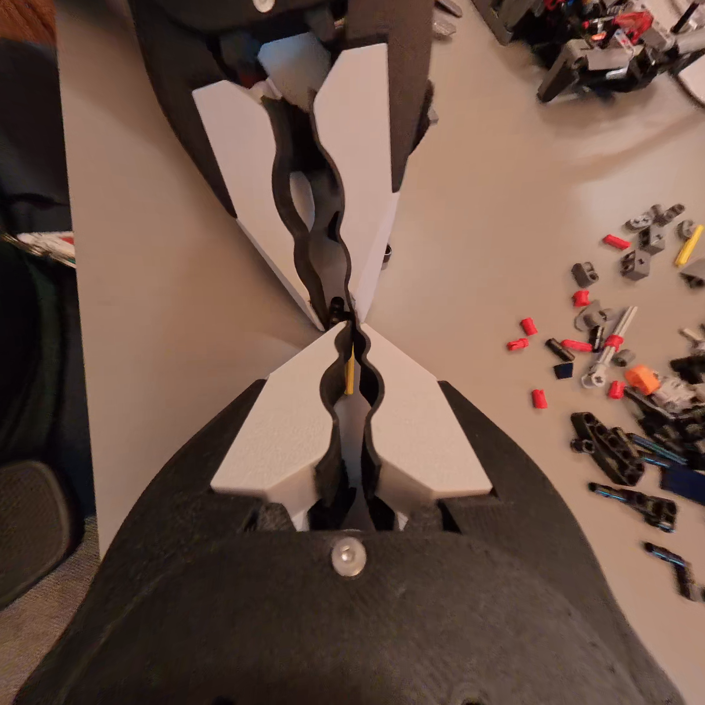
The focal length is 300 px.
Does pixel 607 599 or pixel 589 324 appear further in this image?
pixel 589 324

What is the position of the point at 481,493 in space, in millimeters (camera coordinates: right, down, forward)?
(28, 30, 64)

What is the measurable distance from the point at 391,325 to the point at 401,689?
141 mm

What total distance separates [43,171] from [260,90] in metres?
0.249

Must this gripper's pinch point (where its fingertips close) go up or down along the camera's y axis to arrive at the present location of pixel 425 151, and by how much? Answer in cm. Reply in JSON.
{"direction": "up", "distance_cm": 12.1}

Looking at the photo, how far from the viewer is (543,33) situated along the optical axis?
0.230 meters

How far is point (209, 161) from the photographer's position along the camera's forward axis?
0.364 feet

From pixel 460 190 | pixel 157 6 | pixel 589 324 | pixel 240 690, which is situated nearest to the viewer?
pixel 240 690

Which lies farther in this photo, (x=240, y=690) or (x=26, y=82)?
(x=26, y=82)

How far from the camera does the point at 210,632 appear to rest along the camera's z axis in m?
0.041

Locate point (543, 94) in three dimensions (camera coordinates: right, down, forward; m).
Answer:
(0.141, -0.190, 0.218)

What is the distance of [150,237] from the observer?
163 mm

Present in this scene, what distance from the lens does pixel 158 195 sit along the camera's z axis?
6.71 inches

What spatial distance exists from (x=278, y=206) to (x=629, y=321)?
204mm

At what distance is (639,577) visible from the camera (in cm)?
14.2

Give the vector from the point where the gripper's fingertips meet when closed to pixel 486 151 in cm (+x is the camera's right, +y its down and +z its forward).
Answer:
(9.3, -12.5, 5.3)

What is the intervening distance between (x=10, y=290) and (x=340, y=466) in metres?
0.228

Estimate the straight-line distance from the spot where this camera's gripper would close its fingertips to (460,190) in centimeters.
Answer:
12.3

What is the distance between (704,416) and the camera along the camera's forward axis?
0.526 feet

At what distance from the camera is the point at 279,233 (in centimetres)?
12.3

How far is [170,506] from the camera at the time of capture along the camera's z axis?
6.0cm

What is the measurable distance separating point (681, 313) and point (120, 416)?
32.4cm

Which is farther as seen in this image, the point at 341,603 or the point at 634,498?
the point at 634,498

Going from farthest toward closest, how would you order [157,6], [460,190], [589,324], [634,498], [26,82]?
[26,82] > [460,190] > [589,324] > [634,498] > [157,6]

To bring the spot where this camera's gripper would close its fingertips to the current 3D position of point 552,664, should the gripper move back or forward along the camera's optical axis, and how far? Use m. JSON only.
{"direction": "back", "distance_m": 0.113}

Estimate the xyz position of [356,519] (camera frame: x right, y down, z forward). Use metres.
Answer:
(0.002, 0.077, 0.137)

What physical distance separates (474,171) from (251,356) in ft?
0.620
